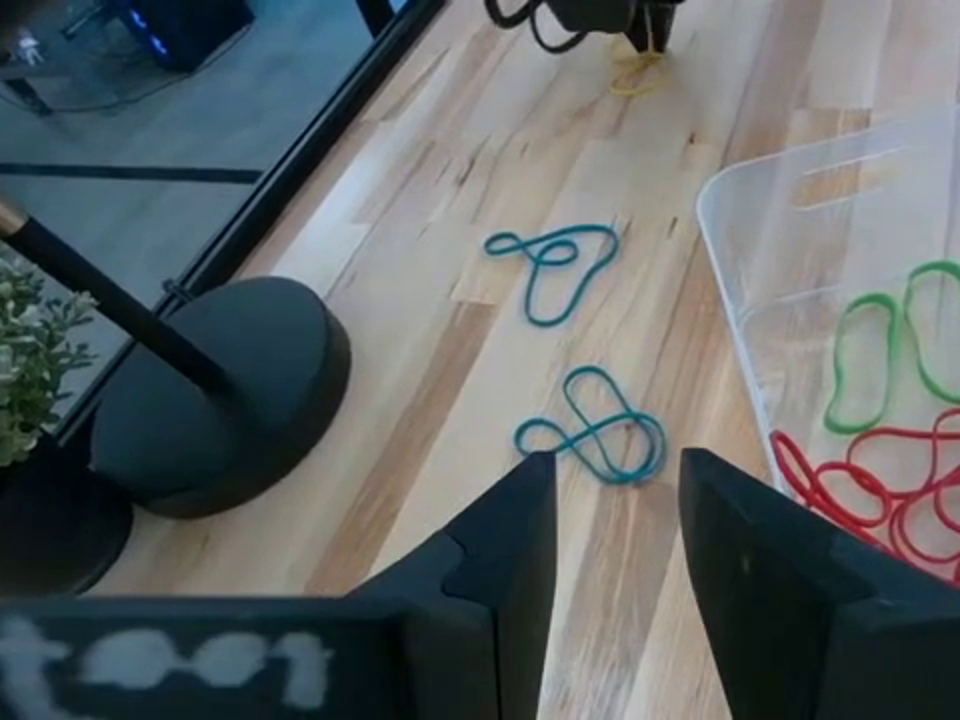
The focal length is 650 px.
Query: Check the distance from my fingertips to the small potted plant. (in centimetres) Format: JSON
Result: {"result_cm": 32.5}
